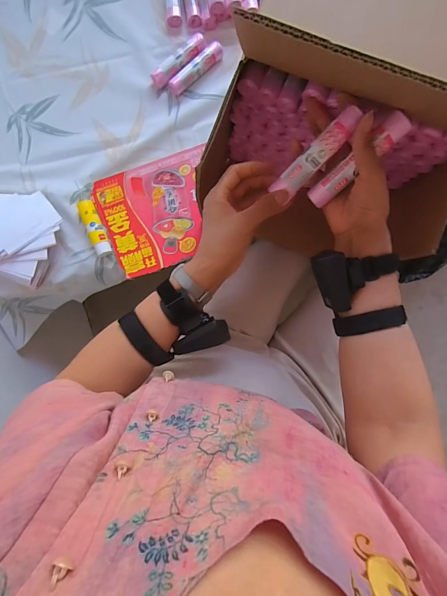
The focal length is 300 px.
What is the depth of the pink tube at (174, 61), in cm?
57.8
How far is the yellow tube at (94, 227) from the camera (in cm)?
57.0
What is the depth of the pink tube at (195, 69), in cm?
58.3
